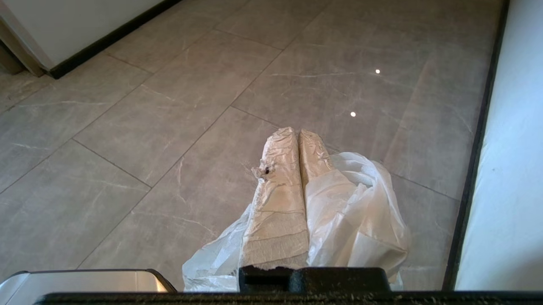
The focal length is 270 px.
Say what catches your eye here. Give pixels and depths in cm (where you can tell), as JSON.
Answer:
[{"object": "floor", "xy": [148, 127], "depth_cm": 101.8}, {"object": "trash bag", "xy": [360, 212]}]

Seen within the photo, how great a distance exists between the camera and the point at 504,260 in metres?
0.49

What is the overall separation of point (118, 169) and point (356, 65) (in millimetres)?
1019

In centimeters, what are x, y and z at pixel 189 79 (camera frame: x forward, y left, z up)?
(117.5, 34.5, 31.7)

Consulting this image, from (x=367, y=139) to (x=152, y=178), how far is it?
0.72m

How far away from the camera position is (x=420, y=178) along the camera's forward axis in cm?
83.7

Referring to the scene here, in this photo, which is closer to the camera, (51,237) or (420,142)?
(51,237)

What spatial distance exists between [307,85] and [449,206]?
65.8 cm

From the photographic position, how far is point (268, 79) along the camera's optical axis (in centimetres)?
115.1

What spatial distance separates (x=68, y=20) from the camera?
1178mm

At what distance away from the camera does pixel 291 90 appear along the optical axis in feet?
3.62

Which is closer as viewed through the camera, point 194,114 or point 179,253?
point 179,253

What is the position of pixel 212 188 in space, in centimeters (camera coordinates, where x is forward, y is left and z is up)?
(84.9, 17.9, -10.7)

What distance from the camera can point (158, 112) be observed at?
106.3 centimetres

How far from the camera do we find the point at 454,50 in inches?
48.26

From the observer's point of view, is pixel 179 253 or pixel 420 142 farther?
pixel 420 142

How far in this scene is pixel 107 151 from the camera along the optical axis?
956 millimetres

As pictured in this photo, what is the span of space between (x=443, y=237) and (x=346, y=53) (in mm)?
861
